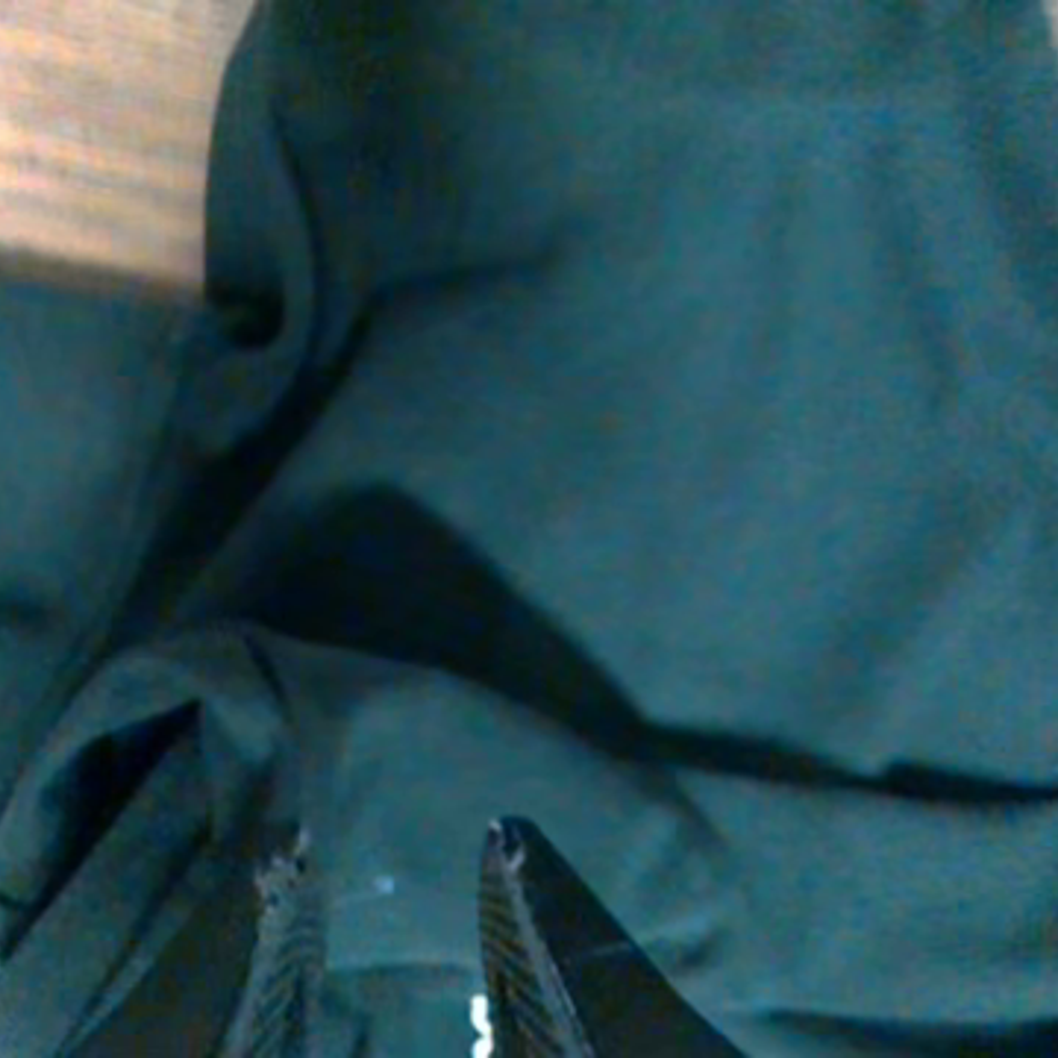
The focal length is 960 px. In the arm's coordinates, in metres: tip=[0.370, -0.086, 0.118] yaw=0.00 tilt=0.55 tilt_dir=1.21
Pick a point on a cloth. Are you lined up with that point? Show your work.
Cloth: pixel (697, 489)
Where the gripper would land: (278, 704)
Offset right in the picture ≈ 0.104 m
Offset up in the picture ≈ 0.053 m
Picture right, in the arm's axes = (cos(yaw), sin(yaw)) = (cos(0.00), sin(0.00)) = (1.000, 0.000)
Picture up, in the arm's axes = (-sin(yaw), cos(yaw)) = (0.000, 1.000)
Move = offset right * picture right + offset up * picture up = 0.104 * (1.000, 0.000) + 0.053 * (0.000, 1.000) = (0.104, 0.053) m
Goal = tip + move = (0.370, -0.086) + (0.104, 0.053) = (0.474, -0.033) m
Length of the move = sqrt(0.104^2 + 0.053^2) = 0.117 m
Lined up (within 0.02 m)? 0.117 >= 0.02, so no
